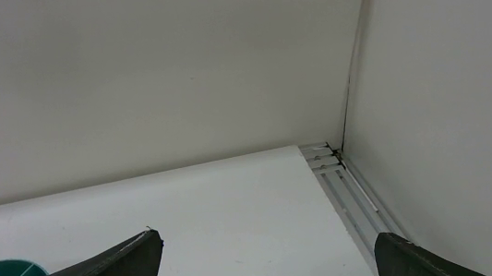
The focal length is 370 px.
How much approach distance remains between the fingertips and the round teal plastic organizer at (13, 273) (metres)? Looks like 0.124 meters.
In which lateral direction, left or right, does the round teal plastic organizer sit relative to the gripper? Left.
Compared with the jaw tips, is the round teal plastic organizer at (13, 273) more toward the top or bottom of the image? The round teal plastic organizer at (13, 273) is nearer the bottom of the image than the jaw tips.
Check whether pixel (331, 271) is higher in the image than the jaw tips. No.
